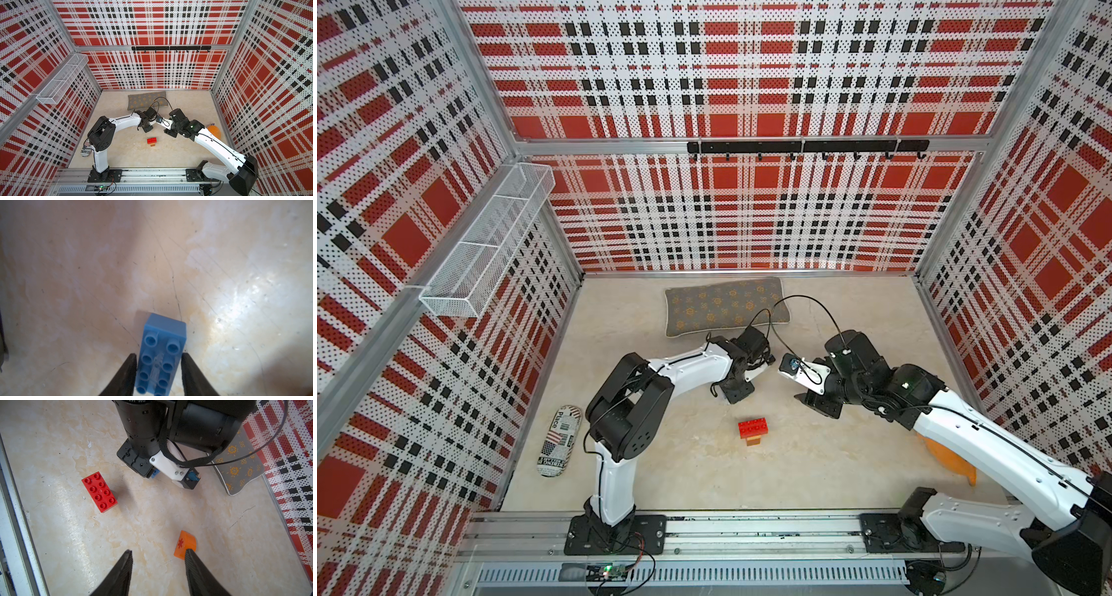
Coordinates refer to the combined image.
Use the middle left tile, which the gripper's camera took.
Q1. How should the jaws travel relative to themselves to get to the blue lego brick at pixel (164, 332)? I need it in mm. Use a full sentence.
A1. In the end effector's own frame, reaching the blue lego brick at pixel (164, 332) takes a move of 5 mm right, 32 mm up and 3 mm back.

